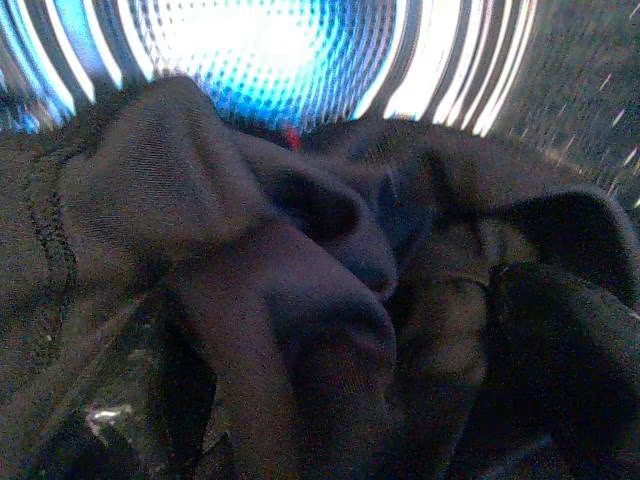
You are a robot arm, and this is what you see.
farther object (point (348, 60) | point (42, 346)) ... Point (348, 60)
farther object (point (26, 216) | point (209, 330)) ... Point (26, 216)
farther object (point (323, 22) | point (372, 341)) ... Point (323, 22)
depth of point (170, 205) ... 3.4 inches
